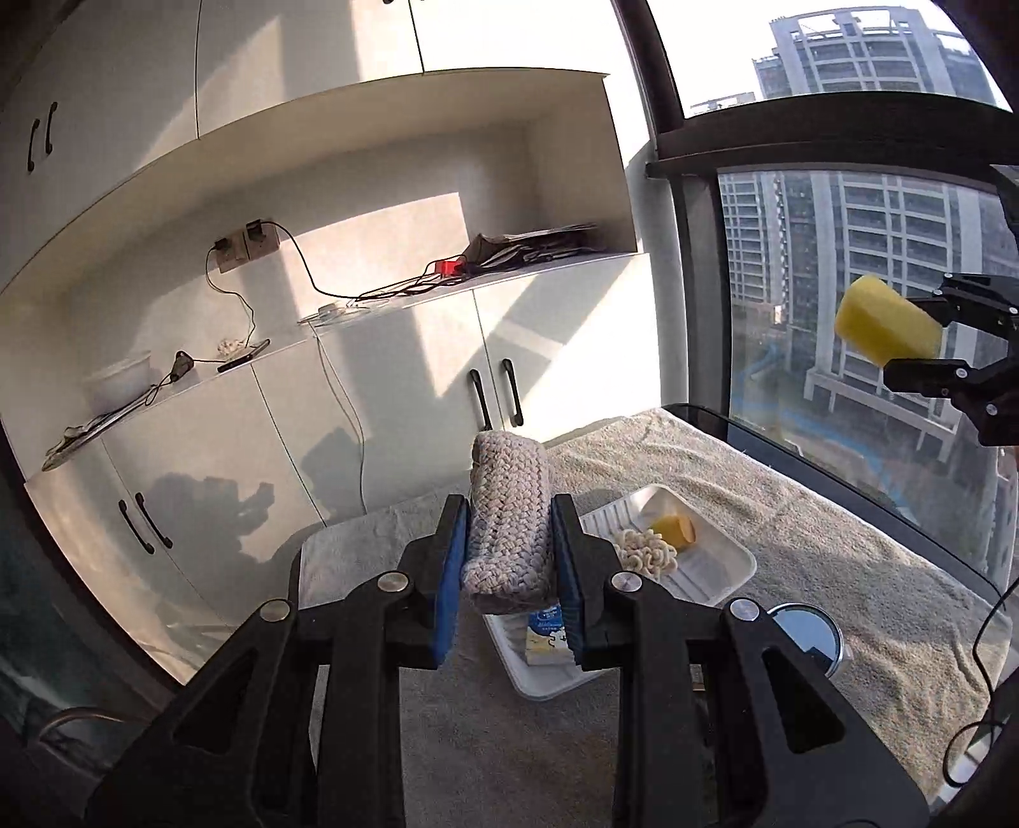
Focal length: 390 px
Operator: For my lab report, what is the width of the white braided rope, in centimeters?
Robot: 2.1 cm.
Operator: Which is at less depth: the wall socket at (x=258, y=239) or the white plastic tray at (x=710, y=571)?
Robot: The white plastic tray.
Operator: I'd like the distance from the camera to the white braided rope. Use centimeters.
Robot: 9.5 cm.
